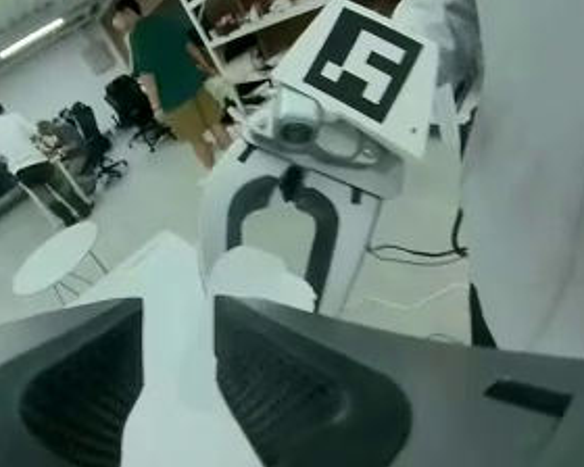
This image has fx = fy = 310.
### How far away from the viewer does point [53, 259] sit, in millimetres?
The camera is 1263 millimetres from point [53, 259].

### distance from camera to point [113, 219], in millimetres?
2998 millimetres, roughly.

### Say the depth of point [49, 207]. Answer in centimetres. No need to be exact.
It's about 314 centimetres away.

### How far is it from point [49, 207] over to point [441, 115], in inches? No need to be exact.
Looks like 163 inches.

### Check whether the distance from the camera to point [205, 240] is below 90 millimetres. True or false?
False

